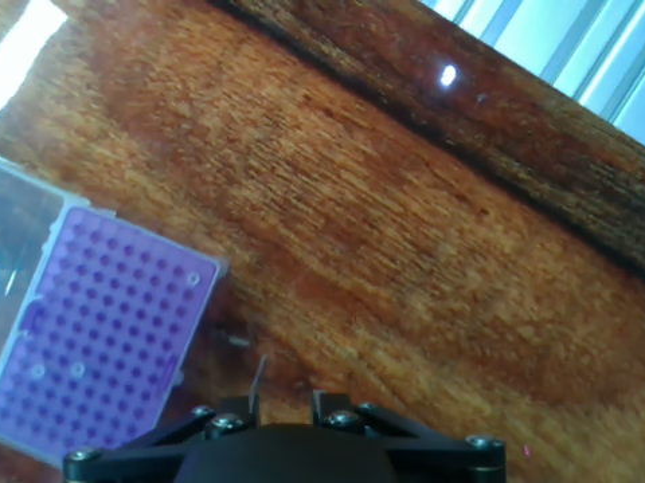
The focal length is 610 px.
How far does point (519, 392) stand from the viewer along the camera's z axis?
0.346 meters

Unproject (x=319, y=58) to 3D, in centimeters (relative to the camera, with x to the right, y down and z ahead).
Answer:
(-0.2, -10.6, 35.2)

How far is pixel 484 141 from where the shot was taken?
0.351 meters

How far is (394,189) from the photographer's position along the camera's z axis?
34.9 centimetres

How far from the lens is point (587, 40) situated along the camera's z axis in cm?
35.4

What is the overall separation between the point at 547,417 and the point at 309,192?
0.600 feet

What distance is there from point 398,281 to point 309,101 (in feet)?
0.380

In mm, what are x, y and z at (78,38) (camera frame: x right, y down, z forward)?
(-144, -120, 352)

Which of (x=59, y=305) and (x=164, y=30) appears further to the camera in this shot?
(x=164, y=30)

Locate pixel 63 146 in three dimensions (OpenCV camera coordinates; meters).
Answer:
(-0.152, -0.056, 0.350)

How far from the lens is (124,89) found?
351 millimetres

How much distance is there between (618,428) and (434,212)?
156mm

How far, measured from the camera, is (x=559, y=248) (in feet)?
1.144

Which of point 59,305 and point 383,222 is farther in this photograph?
point 383,222

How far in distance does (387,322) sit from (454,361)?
1.70 inches

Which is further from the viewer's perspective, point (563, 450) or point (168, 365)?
point (563, 450)

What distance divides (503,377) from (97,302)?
0.223 meters

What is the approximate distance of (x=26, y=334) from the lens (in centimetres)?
30.1

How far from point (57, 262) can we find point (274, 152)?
0.132 m

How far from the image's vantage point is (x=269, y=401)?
346mm

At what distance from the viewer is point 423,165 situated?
1.148 feet
